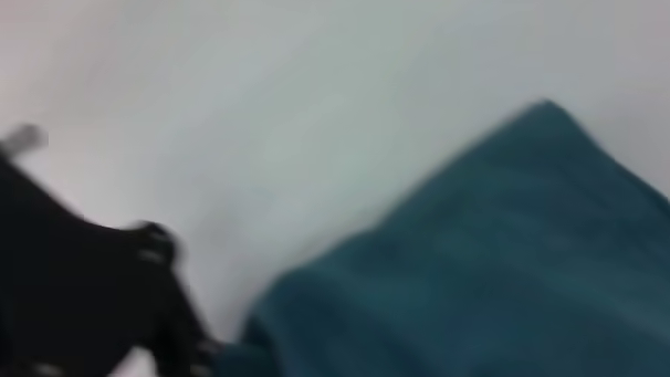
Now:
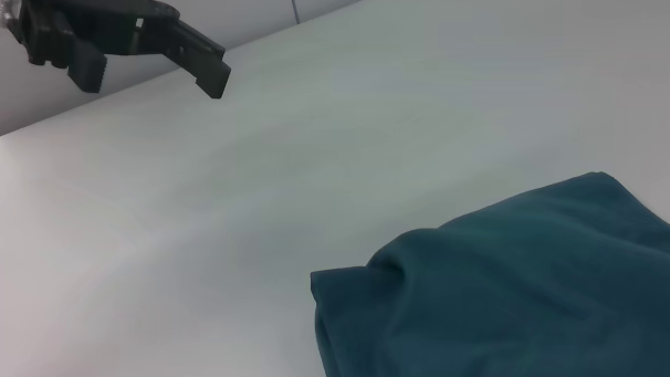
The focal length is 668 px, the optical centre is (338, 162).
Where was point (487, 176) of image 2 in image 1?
[426, 121]
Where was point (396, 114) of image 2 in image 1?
[286, 3]
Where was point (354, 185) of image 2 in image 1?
[239, 145]
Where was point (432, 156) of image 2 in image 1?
[345, 85]
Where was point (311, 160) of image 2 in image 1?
[174, 99]
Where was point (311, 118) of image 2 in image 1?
[166, 17]
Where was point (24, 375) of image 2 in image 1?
out of view
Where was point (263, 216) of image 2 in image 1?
[116, 208]
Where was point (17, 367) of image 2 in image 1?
out of view
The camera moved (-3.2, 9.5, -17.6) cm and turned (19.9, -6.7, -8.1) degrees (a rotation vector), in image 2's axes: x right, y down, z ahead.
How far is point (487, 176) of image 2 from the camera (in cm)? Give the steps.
Match in image 1: (426, 121)
Lens distortion: small
Corrected for the turn = (426, 121) rotated by (-19.9, 6.7, 8.1) degrees = (501, 380)
Shift in y = 380 - 176 = 204 px
Pixels from centre = 380 - 162 = 218 px
Depth = (focal length * move down - pixels from centre * move ahead) / shift = (668 * 9.5 - 218 * (-17.6)) / 204 = (6346 - (-3836.8)) / 204 = 10182.8 / 204 = 49.9 cm
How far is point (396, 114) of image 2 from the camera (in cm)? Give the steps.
Match in image 1: (286, 3)
Lens distortion: small
Corrected for the turn = (286, 3) rotated by (-19.9, 6.7, 8.1) degrees = (371, 238)
Shift in y = 238 - 114 = 124 px
Pixels from centre = 238 - 162 = 76 px
Depth = (focal length * move down - pixels from centre * move ahead) / shift = (668 * 9.5 - 76 * (-17.6)) / 124 = (6346 - (-1337.6)) / 124 = 7683.6 / 124 = 62.0 cm
